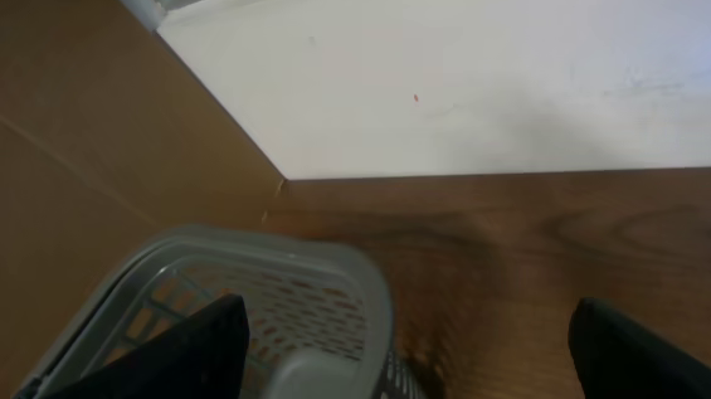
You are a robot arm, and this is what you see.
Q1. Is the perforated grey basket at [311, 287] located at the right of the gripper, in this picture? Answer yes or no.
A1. no

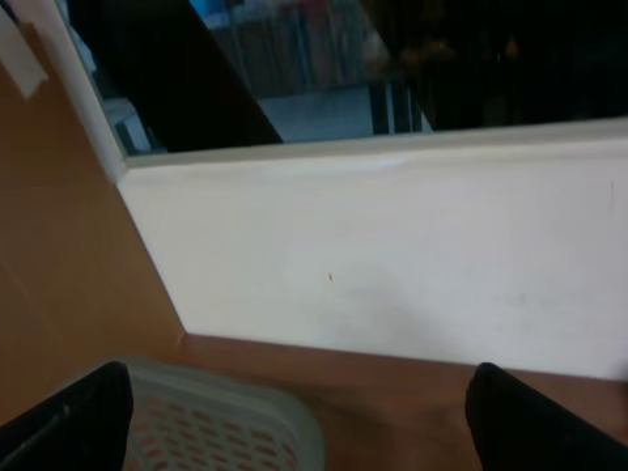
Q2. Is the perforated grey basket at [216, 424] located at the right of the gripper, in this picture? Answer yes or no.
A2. no

